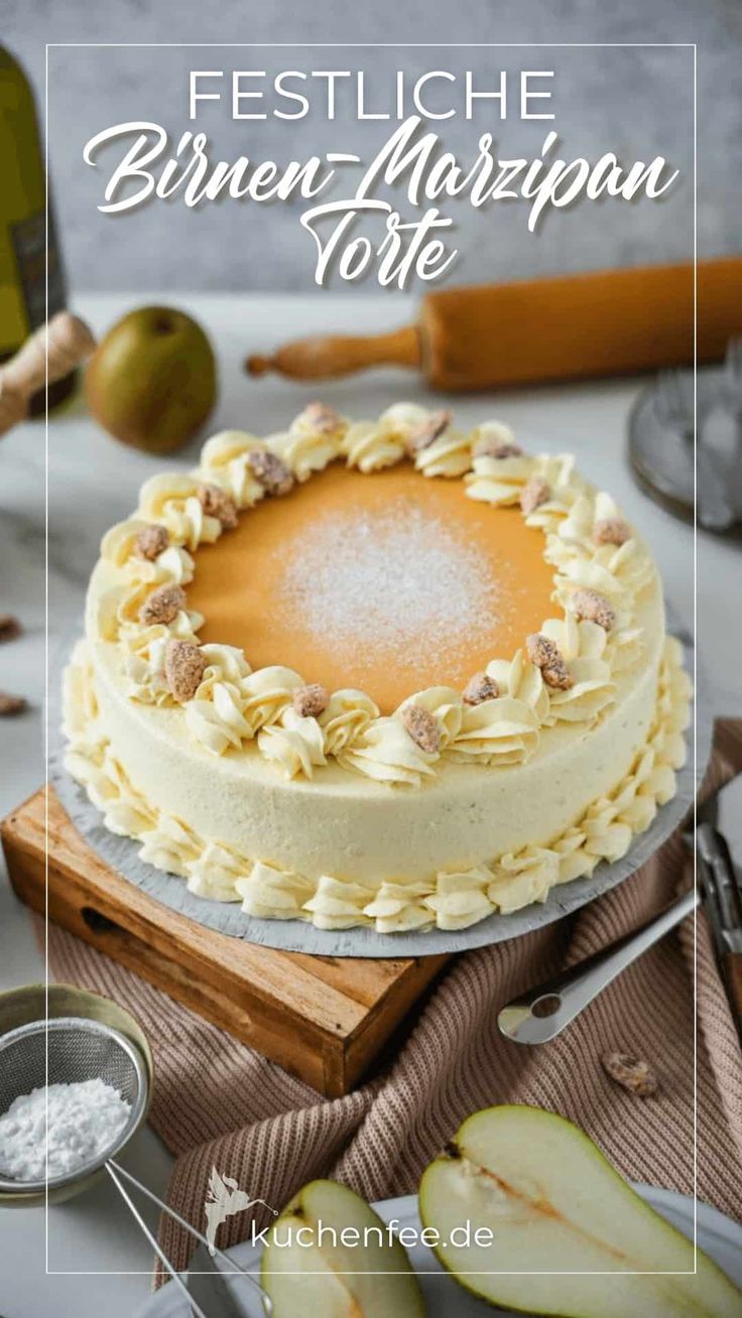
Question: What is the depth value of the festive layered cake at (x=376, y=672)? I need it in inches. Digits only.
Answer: 34.7

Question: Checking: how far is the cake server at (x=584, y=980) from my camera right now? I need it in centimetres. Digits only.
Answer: 86.5

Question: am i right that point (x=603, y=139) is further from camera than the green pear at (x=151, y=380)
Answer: Yes

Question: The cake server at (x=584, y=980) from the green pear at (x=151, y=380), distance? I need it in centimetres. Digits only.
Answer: 44.0

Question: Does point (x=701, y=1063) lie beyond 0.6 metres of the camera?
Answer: Yes

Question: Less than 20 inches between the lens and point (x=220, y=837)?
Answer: No

